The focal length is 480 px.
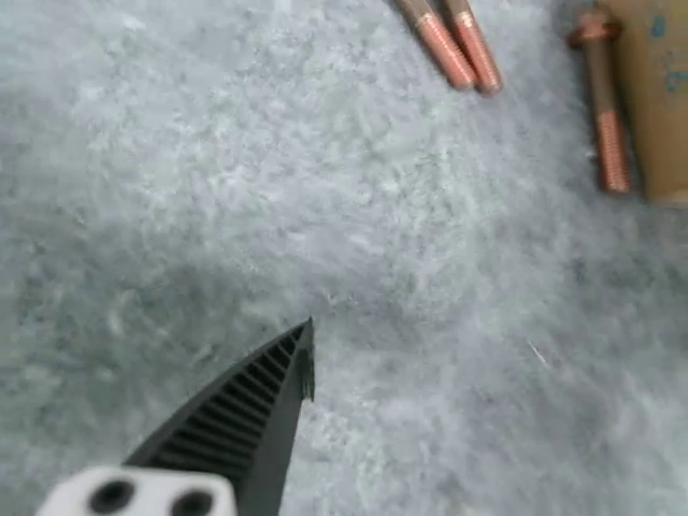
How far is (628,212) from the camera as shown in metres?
0.192

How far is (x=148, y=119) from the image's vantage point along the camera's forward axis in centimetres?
17.8

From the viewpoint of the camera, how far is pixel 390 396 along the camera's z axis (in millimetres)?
163

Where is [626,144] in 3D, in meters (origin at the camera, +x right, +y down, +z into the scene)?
(0.115, -0.046, 0.199)

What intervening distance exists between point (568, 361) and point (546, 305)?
21 millimetres

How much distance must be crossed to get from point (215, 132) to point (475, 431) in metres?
0.140

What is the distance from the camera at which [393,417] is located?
0.529 ft

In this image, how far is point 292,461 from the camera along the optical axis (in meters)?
0.154

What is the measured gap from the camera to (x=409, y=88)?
7.68 inches

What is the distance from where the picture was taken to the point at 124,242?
0.165 meters

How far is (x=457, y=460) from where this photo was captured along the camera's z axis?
160 mm

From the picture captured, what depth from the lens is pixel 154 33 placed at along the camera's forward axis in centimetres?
18.8

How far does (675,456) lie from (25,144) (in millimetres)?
253

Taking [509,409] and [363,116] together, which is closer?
[509,409]

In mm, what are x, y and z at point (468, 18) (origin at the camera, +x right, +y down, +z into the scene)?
(49, -96, 195)

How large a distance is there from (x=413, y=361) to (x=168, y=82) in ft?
0.449

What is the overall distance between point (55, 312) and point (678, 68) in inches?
9.36

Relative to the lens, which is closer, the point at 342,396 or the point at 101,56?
the point at 342,396

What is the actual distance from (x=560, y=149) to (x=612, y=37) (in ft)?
0.187

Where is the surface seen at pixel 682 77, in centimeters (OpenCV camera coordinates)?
(12.6, -6.7, 18.1)
